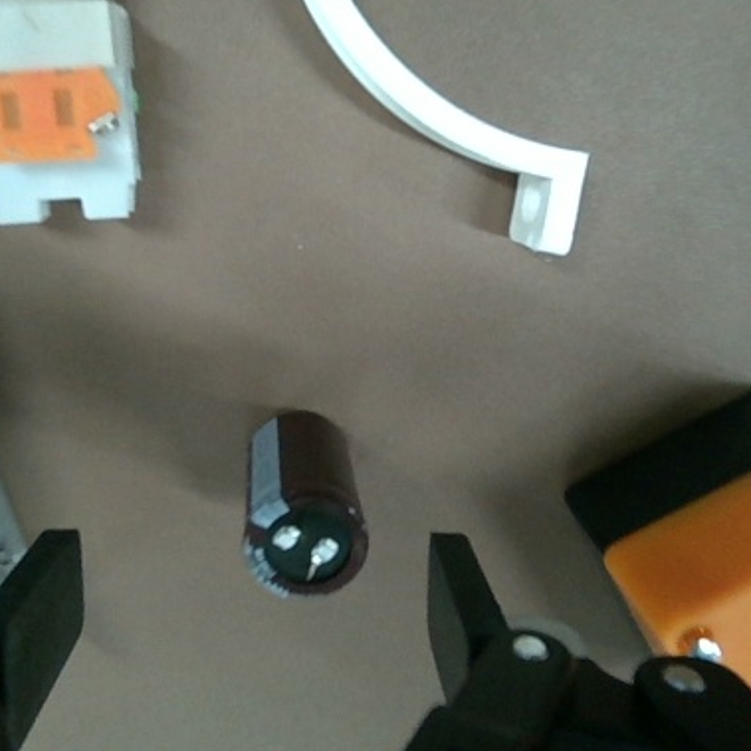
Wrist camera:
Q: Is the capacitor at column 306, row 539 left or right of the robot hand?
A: right
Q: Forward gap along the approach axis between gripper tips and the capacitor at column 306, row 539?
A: 0.011 m
